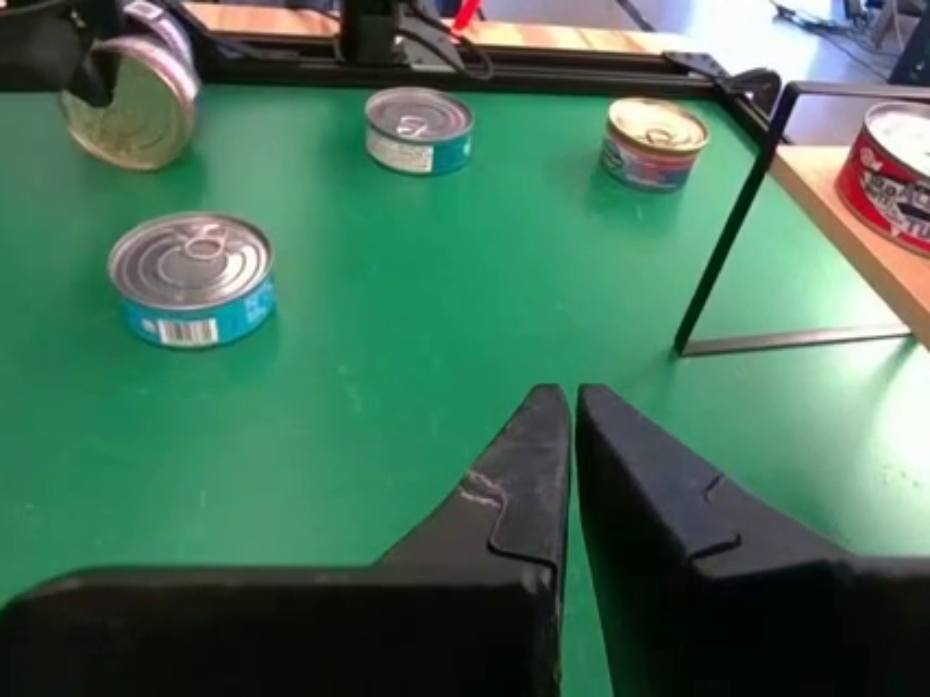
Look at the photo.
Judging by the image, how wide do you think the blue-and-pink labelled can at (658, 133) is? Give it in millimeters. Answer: around 75 millimeters
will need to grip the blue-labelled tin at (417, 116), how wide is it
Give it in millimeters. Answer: around 80 millimeters
